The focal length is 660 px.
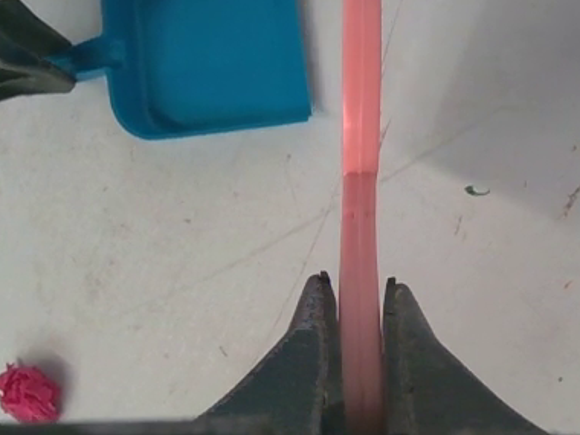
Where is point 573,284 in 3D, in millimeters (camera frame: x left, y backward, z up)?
(-133, -295, -32)

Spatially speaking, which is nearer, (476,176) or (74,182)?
(476,176)

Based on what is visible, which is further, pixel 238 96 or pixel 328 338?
pixel 238 96

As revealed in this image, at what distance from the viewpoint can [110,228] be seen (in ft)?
1.327

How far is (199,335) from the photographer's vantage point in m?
0.374

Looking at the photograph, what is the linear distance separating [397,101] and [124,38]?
6.67 inches

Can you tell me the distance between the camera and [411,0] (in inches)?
13.42

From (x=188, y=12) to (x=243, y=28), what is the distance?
0.039 m

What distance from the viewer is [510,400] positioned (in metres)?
0.302

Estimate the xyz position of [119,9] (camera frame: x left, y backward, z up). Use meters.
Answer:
(0.098, -0.401, 0.122)

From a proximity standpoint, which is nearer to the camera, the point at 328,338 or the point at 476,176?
the point at 328,338

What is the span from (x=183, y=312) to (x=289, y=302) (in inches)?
2.53

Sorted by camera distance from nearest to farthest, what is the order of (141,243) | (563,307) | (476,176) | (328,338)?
(328,338)
(563,307)
(476,176)
(141,243)

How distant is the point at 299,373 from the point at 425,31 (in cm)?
27.9

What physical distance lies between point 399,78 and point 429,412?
0.281m

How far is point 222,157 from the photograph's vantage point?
378 millimetres

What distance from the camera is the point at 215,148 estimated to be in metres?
0.380

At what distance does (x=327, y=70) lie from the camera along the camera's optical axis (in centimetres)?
35.7

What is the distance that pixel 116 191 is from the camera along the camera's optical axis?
405 millimetres

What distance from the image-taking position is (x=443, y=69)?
0.331 metres

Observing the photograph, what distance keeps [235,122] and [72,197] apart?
0.383 ft

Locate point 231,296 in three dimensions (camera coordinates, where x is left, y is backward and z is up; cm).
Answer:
(3.1, -36.8, -4.3)

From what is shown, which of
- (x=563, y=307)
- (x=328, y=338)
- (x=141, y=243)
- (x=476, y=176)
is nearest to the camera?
(x=328, y=338)
